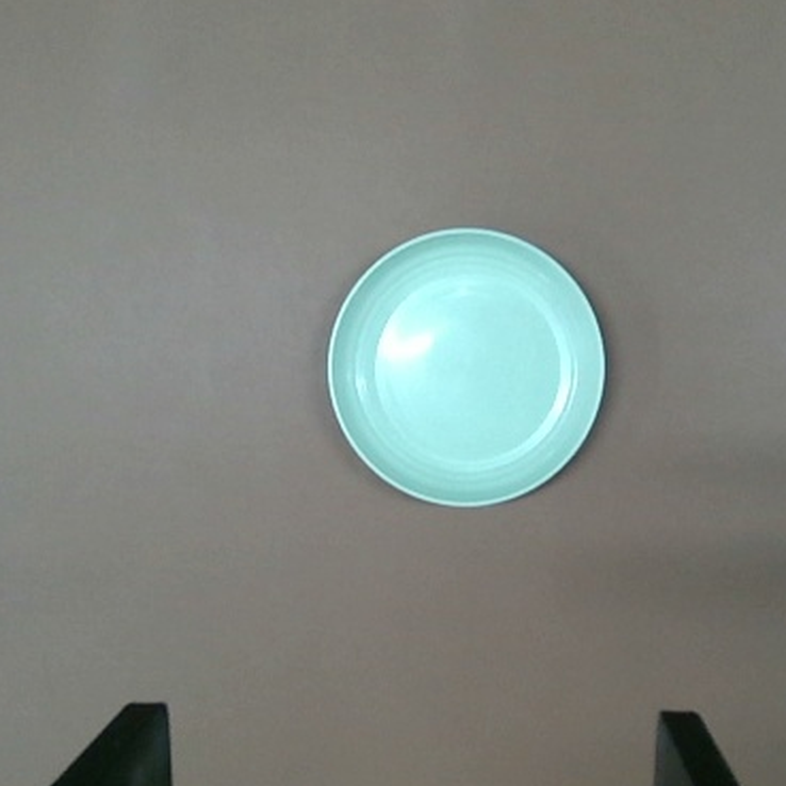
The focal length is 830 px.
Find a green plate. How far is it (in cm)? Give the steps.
Position in the image: (467, 365)
Endpoints: (369, 269), (563, 464)
Span in pixels = √((563 − 369)² + (464 − 269)²) = 275 px
Physical span ≈ 19.9 cm
Distance = focal length × physical span / span in pixels = 830 × 19.9 / 275 = 60.1 cm
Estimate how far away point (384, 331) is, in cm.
61.6
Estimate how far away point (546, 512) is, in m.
0.63
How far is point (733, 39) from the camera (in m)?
0.59
